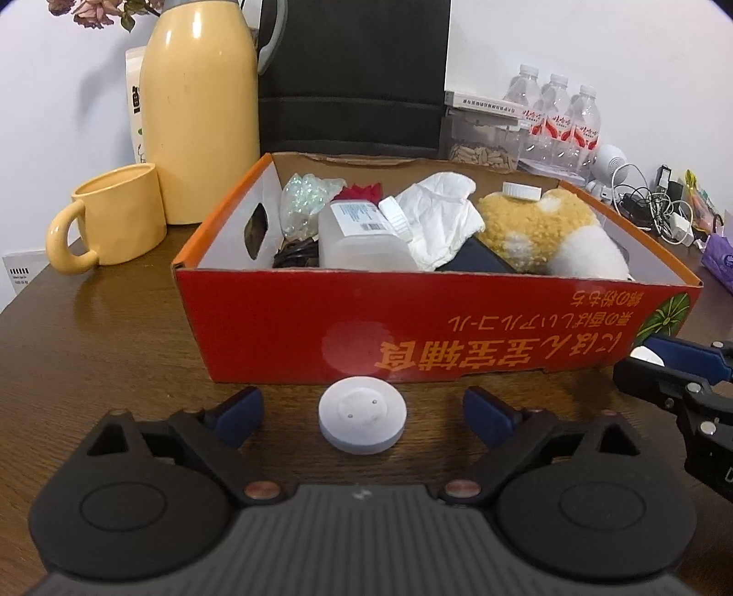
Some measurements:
- Depth estimate for the spot at pixel (213, 61), please. Measure in centimetres. A rough figure will do. Use a full sentence.
- The spot at pixel (213, 61) lies at roughly 25 centimeters from the camera.
- Which one is less deep in the scene, the spot at pixel (257, 184) or the spot at pixel (435, 97)? Use a full sentence.
- Between the spot at pixel (257, 184) and the spot at pixel (435, 97), the one that comes first in depth is the spot at pixel (257, 184).
- Looking at this photo, what's the depth of the spot at pixel (488, 76) (centimetres)? A rough figure will do. Use a full sentence.
- From where the picture was taken, the spot at pixel (488, 76) is about 46 centimeters away.
- If you stretched a string from the spot at pixel (435, 97) straight to the spot at pixel (163, 407), how long would it be (centimetres)? A rough figure will do. Use a full sentence.
- The distance separating the spot at pixel (435, 97) and the spot at pixel (163, 407) is roughly 45 centimeters.
- Between the spot at pixel (213, 61) and the spot at pixel (273, 344), what's the distance (centimetres)? A rough figure will do. Use a full sentence.
- The 3D distance between the spot at pixel (213, 61) and the spot at pixel (273, 344) comes to 30 centimeters.
- i need the depth for the spot at pixel (163, 407)
Measure in centimetres. A rough figure will do. Use a full sentence.
- The camera sees the spot at pixel (163, 407) at a depth of 15 centimeters.
- From where the camera stands, is the spot at pixel (273, 344) or the spot at pixel (526, 46) closer? Use a full sentence.
- Between the spot at pixel (526, 46) and the spot at pixel (273, 344), the nearer to the camera turns out to be the spot at pixel (273, 344).
